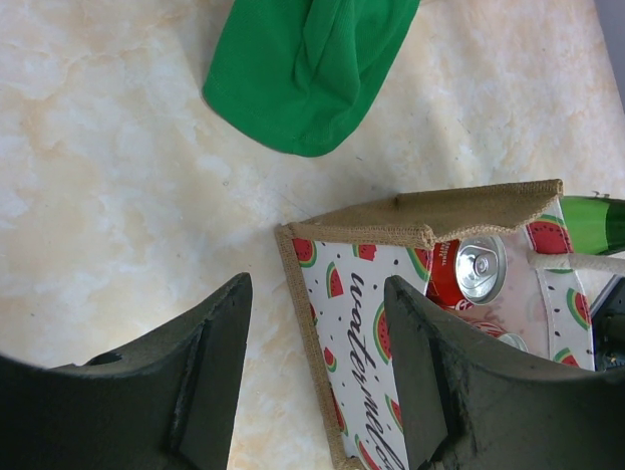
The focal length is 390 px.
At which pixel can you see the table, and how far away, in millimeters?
(171, 145), 278 millimeters

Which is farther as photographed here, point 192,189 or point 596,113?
point 596,113

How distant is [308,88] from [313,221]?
0.346 ft

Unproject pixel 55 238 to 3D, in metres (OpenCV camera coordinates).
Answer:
(-0.160, 0.002, 0.243)

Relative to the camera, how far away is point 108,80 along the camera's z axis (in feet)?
0.849

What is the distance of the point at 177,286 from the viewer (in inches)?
10.96

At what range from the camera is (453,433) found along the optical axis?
0.241 ft

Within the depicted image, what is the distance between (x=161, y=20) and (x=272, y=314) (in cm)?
23.1

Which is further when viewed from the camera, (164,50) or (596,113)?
(596,113)

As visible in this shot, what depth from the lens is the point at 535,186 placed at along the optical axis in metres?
0.252

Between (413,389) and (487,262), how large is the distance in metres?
0.189

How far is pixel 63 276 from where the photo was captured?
244 mm

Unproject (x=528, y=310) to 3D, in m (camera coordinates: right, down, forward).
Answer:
(0.171, 0.060, 0.307)

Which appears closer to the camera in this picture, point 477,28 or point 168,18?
point 168,18

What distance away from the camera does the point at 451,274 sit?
0.255 metres

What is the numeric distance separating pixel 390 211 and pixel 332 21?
0.161m

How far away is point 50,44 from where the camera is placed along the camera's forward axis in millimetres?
243

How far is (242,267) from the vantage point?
0.993 ft
